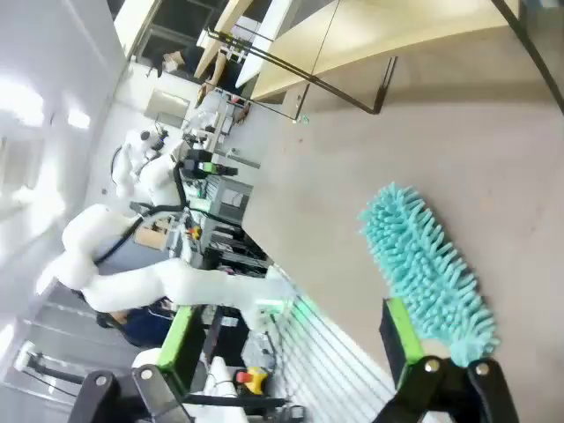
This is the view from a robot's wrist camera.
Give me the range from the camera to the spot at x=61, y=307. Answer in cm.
401.5 cm.

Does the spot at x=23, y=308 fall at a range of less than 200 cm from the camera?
No.

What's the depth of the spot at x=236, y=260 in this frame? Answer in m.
2.516 m.

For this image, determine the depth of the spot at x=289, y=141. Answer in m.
0.970 m.

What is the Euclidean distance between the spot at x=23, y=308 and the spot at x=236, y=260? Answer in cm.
354.4 cm.

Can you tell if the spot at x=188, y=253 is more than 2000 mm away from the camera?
Yes.

